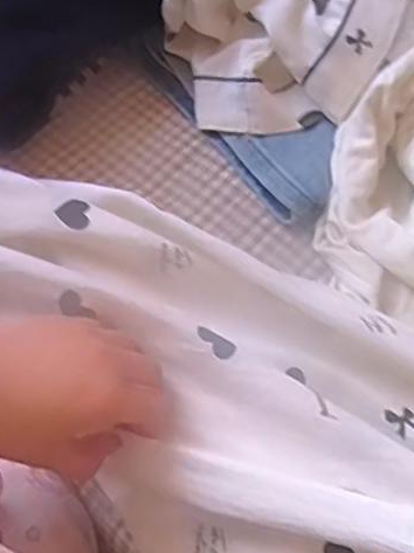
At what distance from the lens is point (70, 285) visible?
0.395 m

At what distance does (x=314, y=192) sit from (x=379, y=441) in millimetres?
163

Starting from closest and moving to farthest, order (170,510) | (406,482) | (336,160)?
(406,482)
(170,510)
(336,160)

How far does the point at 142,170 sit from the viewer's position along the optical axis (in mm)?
479

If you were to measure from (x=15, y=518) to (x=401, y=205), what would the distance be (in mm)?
307

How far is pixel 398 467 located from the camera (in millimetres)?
353

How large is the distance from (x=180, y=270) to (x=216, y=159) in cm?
10.7

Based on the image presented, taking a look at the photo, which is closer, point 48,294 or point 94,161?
point 48,294

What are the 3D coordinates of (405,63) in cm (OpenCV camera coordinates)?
(13.1, -14.1, 43.4)

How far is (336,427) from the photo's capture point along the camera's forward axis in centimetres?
36.3

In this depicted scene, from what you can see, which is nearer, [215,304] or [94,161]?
[215,304]

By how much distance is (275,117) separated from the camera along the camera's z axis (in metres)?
0.460

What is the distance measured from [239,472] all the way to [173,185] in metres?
0.204

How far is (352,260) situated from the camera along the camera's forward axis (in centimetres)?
41.7

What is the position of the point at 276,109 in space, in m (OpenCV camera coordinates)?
(0.048, -0.116, 0.460)

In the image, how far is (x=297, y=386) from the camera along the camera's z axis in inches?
14.62

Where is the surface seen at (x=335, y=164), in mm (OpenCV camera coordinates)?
(86, -75, 446)

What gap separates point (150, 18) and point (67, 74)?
0.077 meters

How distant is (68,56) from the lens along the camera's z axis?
491 mm

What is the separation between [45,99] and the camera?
1.624 feet

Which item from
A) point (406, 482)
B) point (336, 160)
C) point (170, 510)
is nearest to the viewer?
point (406, 482)

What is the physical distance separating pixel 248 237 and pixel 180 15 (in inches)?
6.82

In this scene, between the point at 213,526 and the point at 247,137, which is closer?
the point at 213,526
